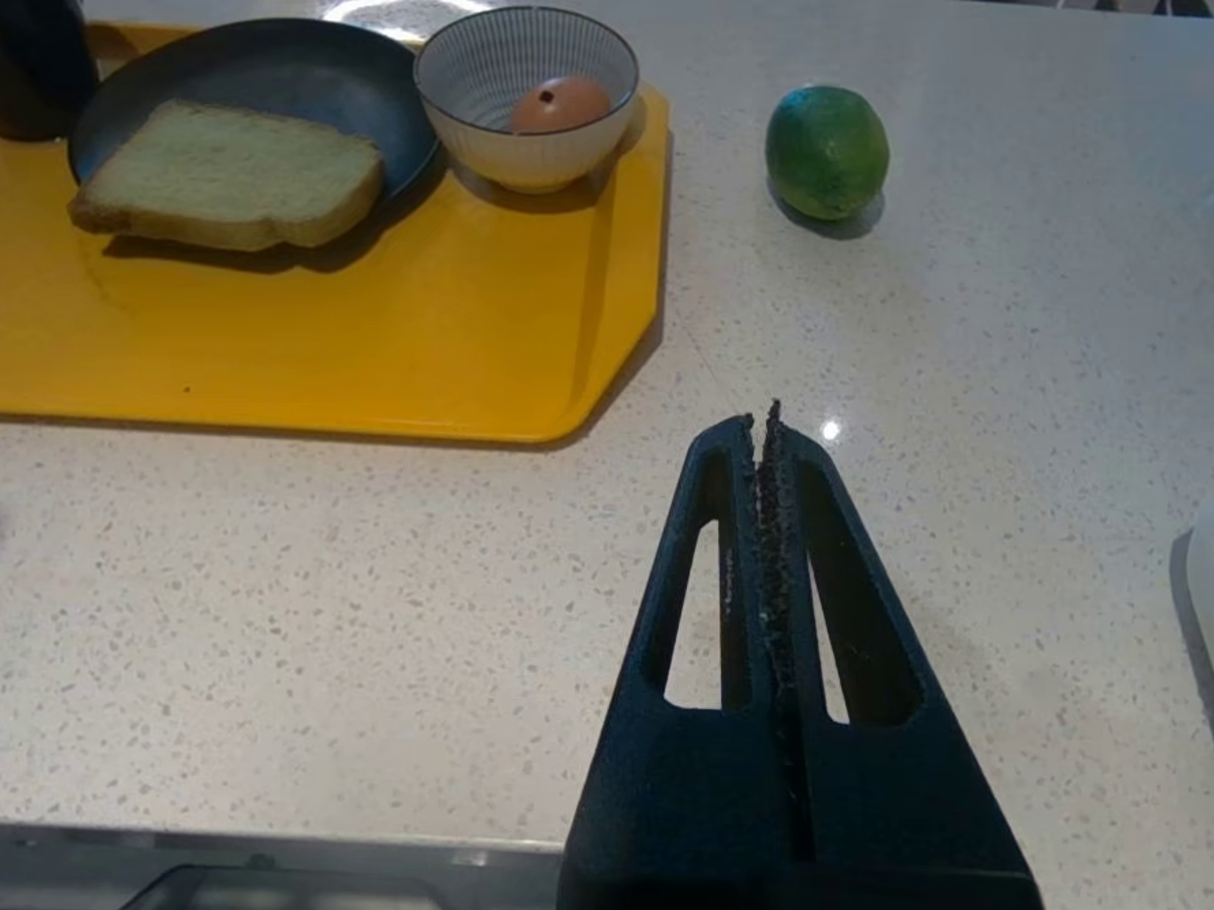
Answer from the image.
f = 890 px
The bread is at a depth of 45 cm.
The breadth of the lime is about 7 cm.
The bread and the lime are 31 cm apart.
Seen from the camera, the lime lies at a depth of 46 cm.
